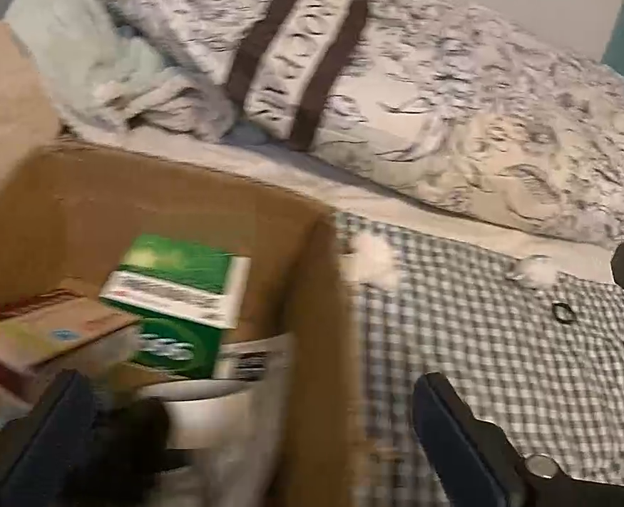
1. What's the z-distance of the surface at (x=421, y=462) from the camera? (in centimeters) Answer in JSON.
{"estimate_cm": 32.6}
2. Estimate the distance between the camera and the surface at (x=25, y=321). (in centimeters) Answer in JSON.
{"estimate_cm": 21.8}
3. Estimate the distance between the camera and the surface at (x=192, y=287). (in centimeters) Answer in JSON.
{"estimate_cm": 30.4}
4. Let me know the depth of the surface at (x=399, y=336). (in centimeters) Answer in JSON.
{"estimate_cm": 43.0}
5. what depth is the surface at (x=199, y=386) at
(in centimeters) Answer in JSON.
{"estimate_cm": 27.1}
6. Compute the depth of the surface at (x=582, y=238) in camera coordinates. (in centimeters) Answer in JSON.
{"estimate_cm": 66.2}
